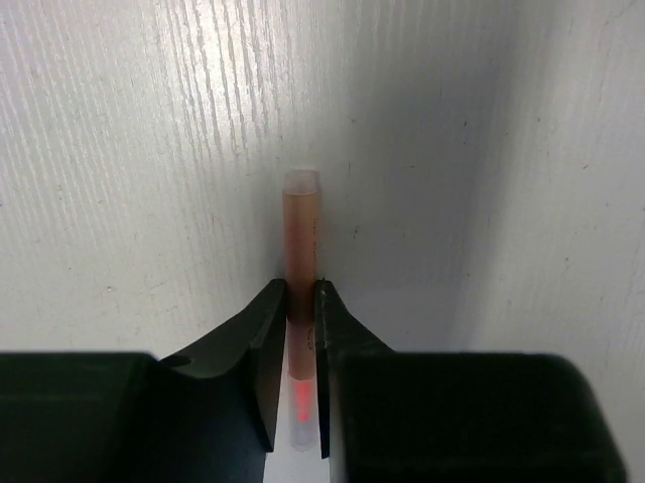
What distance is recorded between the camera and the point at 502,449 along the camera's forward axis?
0.097 feet

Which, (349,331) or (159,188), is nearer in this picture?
(349,331)

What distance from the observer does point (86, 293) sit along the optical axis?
0.153 m

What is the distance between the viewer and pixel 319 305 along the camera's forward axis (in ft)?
0.375

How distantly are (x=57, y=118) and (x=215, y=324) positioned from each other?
9.0 centimetres

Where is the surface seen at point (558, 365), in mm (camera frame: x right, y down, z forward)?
(21, 11, 34)

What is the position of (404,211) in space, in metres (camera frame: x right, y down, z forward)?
(0.031, -0.012, 0.138)

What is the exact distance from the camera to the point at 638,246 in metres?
0.142

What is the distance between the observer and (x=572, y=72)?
4.72 inches

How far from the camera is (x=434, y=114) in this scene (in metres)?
0.125

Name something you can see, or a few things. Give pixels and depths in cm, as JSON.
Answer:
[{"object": "pink-orange tube", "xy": [300, 231], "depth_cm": 13.7}, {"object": "table", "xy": [152, 151], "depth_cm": 13.1}]

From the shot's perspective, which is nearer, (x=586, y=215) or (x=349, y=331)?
(x=349, y=331)

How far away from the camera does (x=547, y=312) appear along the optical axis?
0.154m

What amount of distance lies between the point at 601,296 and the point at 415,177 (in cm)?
8.9

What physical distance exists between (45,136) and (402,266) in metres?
0.130

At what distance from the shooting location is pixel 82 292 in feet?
0.501

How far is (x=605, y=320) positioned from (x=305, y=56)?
151 mm

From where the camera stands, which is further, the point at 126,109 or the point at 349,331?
the point at 126,109
